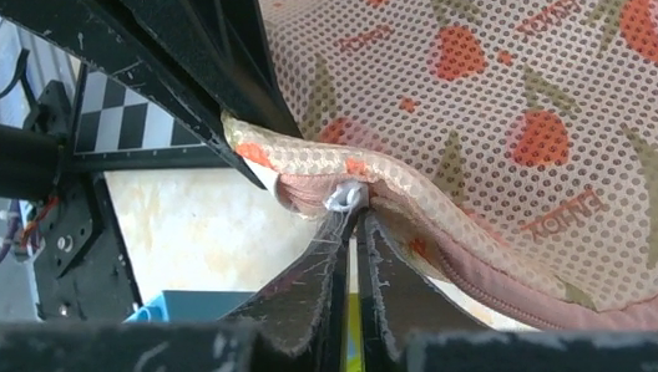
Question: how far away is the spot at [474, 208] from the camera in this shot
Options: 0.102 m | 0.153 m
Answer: 0.153 m

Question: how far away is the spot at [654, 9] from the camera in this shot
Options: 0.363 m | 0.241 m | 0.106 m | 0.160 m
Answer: 0.160 m

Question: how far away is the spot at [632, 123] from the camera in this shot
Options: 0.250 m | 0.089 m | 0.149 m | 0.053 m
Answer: 0.149 m

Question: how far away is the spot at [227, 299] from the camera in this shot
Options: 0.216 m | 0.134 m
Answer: 0.216 m

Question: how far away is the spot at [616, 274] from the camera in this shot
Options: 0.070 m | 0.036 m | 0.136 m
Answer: 0.136 m

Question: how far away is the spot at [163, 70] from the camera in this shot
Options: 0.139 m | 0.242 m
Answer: 0.139 m

